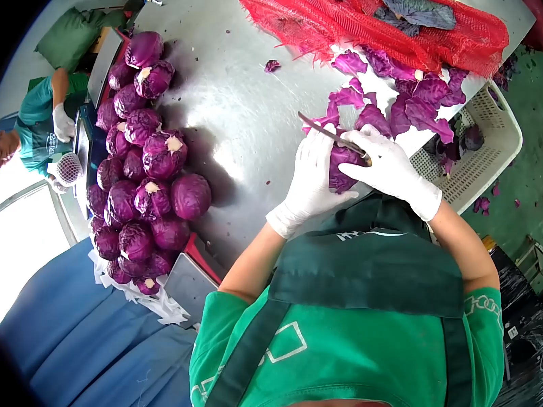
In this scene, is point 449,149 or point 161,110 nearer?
point 161,110

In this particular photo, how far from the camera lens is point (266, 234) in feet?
1.141

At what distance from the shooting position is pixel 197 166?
1.713 feet

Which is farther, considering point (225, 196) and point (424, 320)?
point (225, 196)

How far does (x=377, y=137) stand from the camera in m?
0.258

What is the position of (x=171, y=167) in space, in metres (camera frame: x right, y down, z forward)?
(-0.239, -0.083, 0.452)

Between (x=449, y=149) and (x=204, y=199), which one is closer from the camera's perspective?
(x=204, y=199)

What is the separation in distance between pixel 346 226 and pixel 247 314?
25.3 centimetres

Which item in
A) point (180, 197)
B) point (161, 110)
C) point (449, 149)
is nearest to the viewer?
point (180, 197)

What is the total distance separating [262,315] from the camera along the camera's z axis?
0.196 m

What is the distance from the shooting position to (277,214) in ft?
1.123

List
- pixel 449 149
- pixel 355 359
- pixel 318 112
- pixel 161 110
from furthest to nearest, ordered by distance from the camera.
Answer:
pixel 449 149 → pixel 161 110 → pixel 318 112 → pixel 355 359

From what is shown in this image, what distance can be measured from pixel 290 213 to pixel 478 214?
122.5 cm

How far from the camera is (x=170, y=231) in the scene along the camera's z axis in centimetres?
50.7

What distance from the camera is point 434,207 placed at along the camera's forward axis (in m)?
0.221

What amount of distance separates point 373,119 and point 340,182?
139 millimetres

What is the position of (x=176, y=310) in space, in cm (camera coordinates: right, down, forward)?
(-44.3, 47.2, 78.2)

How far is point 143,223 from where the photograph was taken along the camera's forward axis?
0.516 meters

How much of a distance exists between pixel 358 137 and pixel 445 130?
0.736 ft

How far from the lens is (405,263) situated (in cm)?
19.4

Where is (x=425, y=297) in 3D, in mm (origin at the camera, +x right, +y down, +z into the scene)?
(155, 98, 155)

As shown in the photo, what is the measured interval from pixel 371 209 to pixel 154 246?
1.878ft

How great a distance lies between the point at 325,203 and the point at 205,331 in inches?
10.36
